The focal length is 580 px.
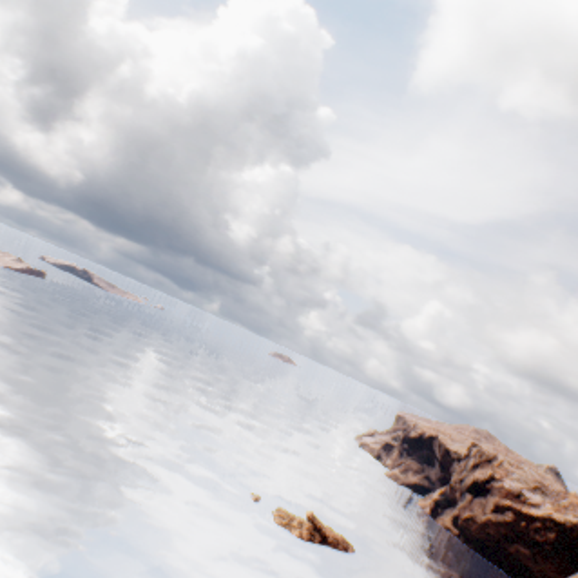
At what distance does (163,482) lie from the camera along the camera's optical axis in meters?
68.4

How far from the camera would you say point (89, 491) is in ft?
188

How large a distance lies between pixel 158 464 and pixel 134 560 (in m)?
24.2

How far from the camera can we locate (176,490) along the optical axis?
6818 cm

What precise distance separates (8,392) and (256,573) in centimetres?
3815

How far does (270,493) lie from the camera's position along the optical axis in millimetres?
82958

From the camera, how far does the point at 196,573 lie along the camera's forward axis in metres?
52.1

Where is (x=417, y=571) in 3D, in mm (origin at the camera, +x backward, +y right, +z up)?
(-80048, 15358, -34258)

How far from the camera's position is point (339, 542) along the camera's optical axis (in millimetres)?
74882

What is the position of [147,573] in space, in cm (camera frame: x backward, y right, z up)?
(-4840, -1141, -2165)

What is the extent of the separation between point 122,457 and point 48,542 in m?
24.4

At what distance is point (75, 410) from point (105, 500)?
2470 centimetres

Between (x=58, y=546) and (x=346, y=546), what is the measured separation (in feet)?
131

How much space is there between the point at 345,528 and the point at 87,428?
36527 mm

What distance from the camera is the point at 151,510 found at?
2356 inches

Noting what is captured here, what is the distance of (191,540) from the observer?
57571 millimetres

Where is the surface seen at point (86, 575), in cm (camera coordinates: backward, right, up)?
(-4404, -1484, -1999)

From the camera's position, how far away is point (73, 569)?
144 feet
